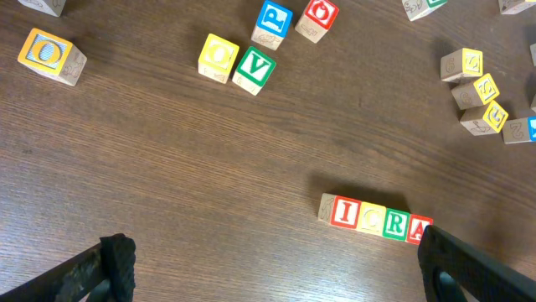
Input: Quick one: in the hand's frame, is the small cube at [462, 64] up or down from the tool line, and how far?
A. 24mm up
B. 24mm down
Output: A
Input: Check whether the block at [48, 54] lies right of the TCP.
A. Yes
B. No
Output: B
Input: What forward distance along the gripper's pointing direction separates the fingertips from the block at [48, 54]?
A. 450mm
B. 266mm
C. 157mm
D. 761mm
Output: C
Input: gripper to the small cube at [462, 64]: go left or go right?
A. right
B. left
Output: A
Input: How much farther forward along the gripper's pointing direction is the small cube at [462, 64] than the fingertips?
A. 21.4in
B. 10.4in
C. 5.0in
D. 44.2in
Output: B
